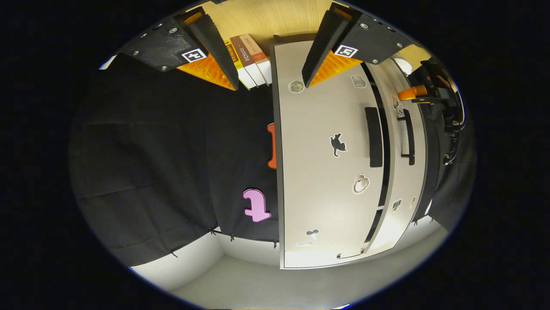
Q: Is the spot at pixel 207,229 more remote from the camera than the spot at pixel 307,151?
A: Yes.
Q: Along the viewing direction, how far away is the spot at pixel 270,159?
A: ~88.9 cm.
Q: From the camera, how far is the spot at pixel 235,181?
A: ~95.4 cm.
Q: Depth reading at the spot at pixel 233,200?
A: ~97.2 cm.
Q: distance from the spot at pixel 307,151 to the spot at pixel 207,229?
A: ~132.8 cm.
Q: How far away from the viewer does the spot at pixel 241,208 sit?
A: ~97.2 cm.
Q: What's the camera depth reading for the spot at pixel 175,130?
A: ~77.5 cm.
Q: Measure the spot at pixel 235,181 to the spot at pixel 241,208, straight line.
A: ~26.6 cm.
